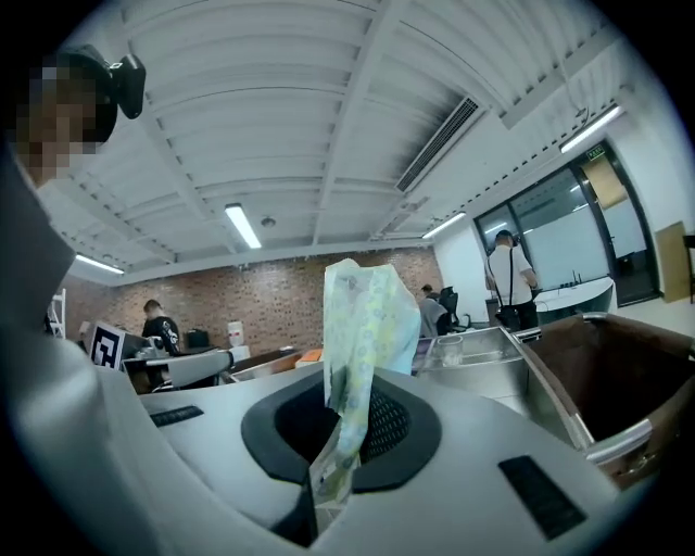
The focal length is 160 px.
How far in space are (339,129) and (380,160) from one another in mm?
1045

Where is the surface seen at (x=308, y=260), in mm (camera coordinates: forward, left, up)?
(4151, 889, 560)

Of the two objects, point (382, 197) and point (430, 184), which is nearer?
point (430, 184)

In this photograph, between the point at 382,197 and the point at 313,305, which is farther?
the point at 313,305

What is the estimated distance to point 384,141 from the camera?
6.123ft

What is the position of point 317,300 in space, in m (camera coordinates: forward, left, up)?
(3.930, 0.625, -0.453)

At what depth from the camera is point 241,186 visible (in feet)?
6.79

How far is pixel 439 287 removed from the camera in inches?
203.70

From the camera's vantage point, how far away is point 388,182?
2756 millimetres

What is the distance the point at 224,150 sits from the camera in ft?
4.81

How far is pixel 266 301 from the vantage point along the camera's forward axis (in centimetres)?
363.0

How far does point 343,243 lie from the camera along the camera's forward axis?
14.695 ft

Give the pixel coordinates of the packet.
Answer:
(364, 320)

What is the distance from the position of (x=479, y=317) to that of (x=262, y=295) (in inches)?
246.88

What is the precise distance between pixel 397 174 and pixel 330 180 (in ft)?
4.38

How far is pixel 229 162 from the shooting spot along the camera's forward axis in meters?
1.65

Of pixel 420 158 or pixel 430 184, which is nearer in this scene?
pixel 420 158

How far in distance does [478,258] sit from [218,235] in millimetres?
6668
